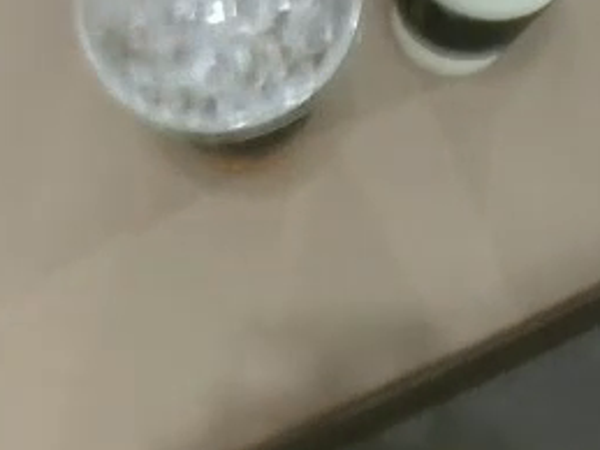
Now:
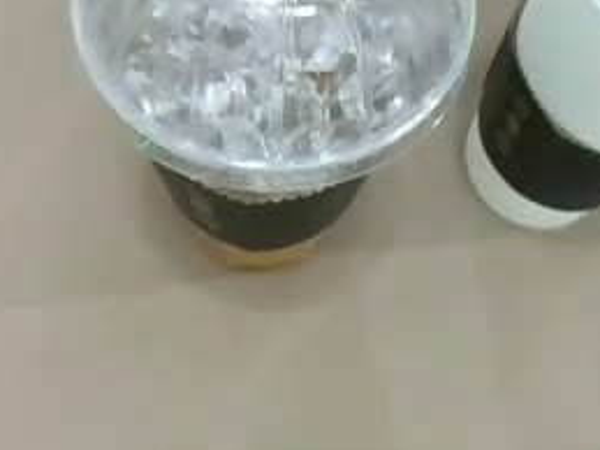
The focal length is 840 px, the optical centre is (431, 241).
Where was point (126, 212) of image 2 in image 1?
[149, 156]
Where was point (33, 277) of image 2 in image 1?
[95, 228]
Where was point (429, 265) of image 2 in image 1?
[389, 125]
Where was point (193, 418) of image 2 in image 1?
[247, 292]
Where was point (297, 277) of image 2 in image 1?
[292, 164]
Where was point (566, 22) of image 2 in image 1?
out of view
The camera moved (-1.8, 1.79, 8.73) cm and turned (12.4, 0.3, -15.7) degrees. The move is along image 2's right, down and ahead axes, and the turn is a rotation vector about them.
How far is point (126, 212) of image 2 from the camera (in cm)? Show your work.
Match in image 1: (149, 156)
Lens distortion: too large to triangulate
Estimated depth ≈ 30.3 cm
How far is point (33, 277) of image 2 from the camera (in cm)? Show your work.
Match in image 1: (95, 228)
Lens distortion: too large to triangulate
Estimated depth ≈ 28.8 cm
